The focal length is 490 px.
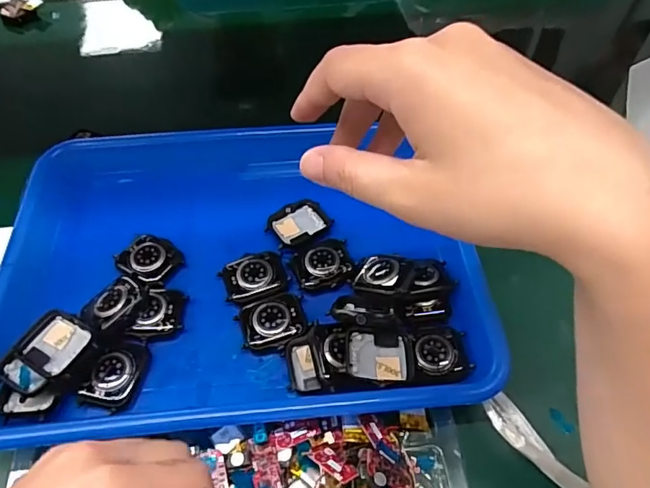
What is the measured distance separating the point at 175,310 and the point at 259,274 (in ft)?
0.200

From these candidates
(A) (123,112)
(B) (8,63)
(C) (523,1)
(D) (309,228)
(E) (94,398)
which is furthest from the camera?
(A) (123,112)

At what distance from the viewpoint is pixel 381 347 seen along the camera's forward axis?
0.308 metres

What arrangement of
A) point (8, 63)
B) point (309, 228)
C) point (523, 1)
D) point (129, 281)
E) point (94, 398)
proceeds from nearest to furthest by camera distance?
point (94, 398)
point (129, 281)
point (309, 228)
point (523, 1)
point (8, 63)

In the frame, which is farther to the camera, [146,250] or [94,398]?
[146,250]

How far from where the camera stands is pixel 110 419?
29.1 cm

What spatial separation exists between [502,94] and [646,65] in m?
0.336

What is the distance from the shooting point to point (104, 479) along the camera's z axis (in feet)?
0.615

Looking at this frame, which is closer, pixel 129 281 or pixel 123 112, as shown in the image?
pixel 129 281

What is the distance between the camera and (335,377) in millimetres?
294

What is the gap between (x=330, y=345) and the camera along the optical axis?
0.996ft

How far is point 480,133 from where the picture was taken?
0.510 feet

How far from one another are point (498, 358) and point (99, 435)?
0.241 meters

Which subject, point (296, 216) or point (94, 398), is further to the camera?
point (296, 216)

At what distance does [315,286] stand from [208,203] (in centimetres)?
13.3

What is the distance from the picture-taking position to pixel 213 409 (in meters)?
0.305

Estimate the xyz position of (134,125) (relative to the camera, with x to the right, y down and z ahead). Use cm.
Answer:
(-65.5, -40.8, 169.2)

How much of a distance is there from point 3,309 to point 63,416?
0.088 meters

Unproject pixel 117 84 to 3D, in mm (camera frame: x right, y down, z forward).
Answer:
(-672, -517, 1591)

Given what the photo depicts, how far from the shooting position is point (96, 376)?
0.984 ft

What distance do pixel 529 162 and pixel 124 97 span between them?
5.585ft

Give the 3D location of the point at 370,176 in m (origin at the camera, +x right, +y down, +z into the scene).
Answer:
(0.017, -0.025, 0.186)

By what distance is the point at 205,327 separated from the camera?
13.00 inches
